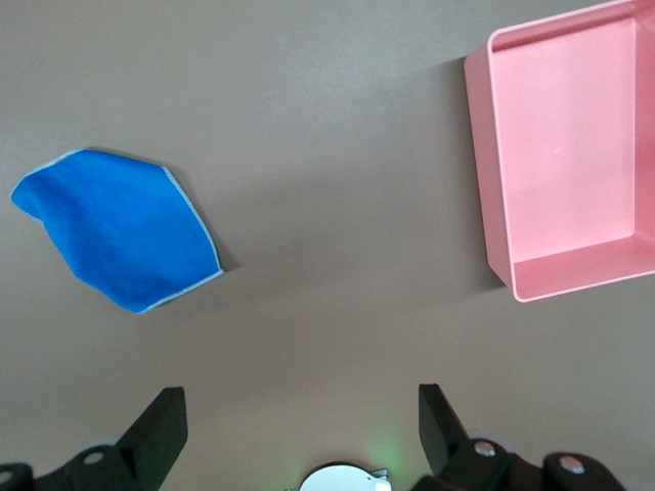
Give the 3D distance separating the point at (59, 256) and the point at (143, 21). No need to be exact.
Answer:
I get 35 centimeters.
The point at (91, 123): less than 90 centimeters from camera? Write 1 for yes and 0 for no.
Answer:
1
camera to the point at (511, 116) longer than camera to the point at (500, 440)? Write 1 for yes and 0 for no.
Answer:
0
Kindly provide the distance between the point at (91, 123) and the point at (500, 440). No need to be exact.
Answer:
Straight line: 82 centimeters.
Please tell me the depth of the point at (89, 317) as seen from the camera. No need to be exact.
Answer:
60 centimeters from the camera.
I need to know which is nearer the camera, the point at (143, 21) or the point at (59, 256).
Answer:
The closer one is the point at (143, 21).
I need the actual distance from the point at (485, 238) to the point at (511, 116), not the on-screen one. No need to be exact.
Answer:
It comes to 17 centimeters.
